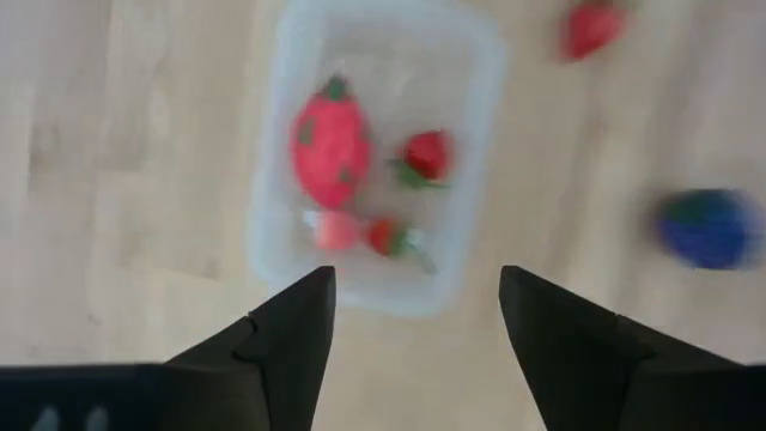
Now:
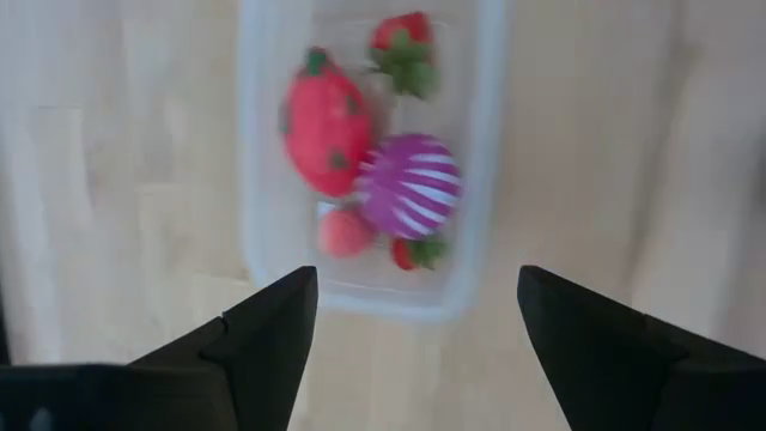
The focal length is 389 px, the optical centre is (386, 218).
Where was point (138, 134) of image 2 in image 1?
[109, 122]
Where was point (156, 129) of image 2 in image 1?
[132, 120]
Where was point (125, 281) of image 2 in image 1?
[59, 276]
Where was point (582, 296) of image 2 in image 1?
on the gripper
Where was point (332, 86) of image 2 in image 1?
[345, 111]
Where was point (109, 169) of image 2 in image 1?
[63, 153]
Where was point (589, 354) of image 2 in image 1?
on the gripper
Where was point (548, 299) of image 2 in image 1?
on the gripper
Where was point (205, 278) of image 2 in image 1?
[165, 275]
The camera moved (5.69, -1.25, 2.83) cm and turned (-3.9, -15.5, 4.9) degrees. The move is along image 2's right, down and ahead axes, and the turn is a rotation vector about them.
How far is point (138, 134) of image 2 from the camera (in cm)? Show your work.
Same point in image 1: (109, 122)
Lens distortion: small
Without the rotation = (109, 122) rotated by (3.9, 15.5, -4.9) degrees = (235, 126)
Disparity in x = 235 − 138 = 97 px
Pixels from centre = 235 − 386 = -151 px
Depth = (focal length × move right − pixels from centre × move ahead) ÷ disparity = (389 × 5.69 − (-151) × 2.83) ÷ 97 = (2213.41 − (-427.33)) ÷ 97 = 2640.74 ÷ 97 = 27.2 cm
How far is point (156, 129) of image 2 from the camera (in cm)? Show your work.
Same point in image 1: (132, 120)
Lens distortion: small
Without the rotation = (132, 120) rotated by (3.9, 15.5, -4.9) degrees = (252, 121)
Disparity in x = 252 − 156 = 96 px
Pixels from centre = 252 − 386 = -134 px
Depth = (focal length × move right − pixels from centre × move ahead) ÷ disparity = (389 × 5.69 − (-134) × 2.83) ÷ 96 = (2213.41 − (-379.22)) ÷ 96 = 2592.63 ÷ 96 = 27.0 cm
